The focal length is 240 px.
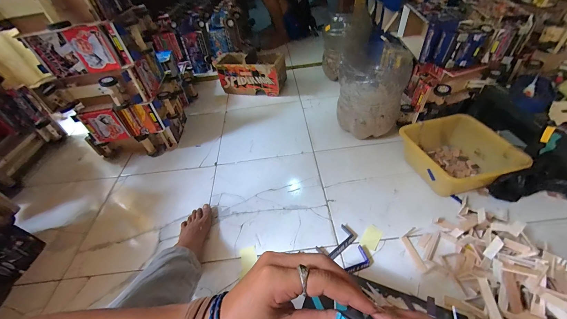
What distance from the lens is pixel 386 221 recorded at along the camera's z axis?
0.71m

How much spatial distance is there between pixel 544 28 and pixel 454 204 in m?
0.66

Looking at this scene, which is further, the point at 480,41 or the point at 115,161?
the point at 115,161

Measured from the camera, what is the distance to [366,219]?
719mm

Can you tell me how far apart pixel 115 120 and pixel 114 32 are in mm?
306

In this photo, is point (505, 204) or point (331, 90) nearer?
point (505, 204)

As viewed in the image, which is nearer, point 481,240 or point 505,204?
point 481,240

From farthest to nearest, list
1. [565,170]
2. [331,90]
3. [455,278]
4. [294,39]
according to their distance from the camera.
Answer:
[294,39] > [331,90] > [565,170] > [455,278]

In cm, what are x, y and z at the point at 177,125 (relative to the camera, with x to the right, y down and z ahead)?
(-48.7, -15.8, 109.3)

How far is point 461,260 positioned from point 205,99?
1.29 metres

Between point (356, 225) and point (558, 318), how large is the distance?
406 mm

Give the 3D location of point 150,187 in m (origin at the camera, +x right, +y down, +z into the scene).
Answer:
(-0.511, 0.108, 0.912)

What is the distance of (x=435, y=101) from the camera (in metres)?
0.84

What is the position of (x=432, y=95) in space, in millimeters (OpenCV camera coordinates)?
(520, -223, 831)

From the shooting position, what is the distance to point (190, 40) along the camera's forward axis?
4.502ft

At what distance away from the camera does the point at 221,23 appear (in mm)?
1325

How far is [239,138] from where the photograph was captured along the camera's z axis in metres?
1.06

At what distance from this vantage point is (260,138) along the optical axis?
104.7cm

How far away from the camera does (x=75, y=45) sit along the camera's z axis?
0.67m

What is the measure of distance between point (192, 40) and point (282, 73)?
23.34 inches

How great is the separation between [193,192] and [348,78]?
68.7cm

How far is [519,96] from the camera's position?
0.72 m

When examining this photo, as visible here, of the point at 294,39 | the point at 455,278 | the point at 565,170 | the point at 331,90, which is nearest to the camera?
the point at 455,278
